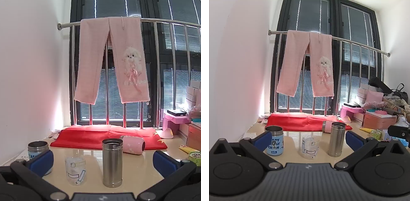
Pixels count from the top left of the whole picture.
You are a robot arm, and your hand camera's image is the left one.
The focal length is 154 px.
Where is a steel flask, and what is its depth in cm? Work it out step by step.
Position in the image: (112, 163)
Edge pixels: (102, 163), (122, 163)
Size in pixels = 122 - 102 = 20 px
True size: about 5.9 cm
Distance = focal length * true size / size in pixels = 154 * 5.9 / 20 = 45.4 cm
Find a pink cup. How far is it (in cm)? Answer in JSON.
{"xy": [133, 144], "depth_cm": 69.1}
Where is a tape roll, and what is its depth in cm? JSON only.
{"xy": [196, 158], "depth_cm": 51.3}
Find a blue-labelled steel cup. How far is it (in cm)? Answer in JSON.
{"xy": [37, 148], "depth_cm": 47.9}
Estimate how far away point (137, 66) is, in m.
0.976
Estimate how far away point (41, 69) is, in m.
0.886
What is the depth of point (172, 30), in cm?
99.6
